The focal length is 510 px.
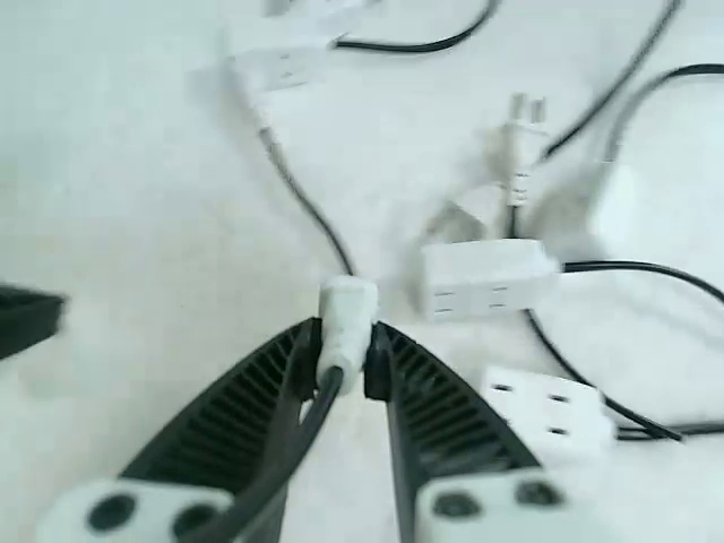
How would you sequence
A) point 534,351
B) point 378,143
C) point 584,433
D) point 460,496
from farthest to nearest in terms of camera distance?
point 378,143 > point 534,351 > point 584,433 > point 460,496

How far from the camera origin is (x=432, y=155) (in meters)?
0.265

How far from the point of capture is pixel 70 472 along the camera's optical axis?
19.6cm

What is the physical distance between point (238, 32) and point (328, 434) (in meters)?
0.216

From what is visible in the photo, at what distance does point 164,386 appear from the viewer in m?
0.211

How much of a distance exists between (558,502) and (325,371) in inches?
2.44

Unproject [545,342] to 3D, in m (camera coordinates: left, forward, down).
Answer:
(-0.073, 0.217, 0.030)

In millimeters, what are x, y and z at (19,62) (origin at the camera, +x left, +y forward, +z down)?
(205, 294, -121)

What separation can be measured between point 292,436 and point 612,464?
0.151 m

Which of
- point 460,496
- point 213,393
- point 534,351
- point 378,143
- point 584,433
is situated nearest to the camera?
point 460,496

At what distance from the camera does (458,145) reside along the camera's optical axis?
0.877 ft

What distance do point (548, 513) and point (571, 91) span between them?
10.47 inches

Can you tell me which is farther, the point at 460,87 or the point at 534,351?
the point at 460,87

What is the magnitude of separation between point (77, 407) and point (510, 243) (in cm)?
18.9

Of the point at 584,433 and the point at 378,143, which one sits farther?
the point at 378,143

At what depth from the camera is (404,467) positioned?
0.090 meters

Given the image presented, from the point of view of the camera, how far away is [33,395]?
20.9 centimetres

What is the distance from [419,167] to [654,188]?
0.386 ft

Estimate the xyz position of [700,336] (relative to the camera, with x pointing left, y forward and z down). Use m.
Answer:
(-0.141, 0.222, 0.028)

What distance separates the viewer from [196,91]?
0.931 feet

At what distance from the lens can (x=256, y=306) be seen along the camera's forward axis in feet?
0.744

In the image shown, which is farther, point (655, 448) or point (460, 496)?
point (655, 448)

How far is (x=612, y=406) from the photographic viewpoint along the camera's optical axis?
20.5cm
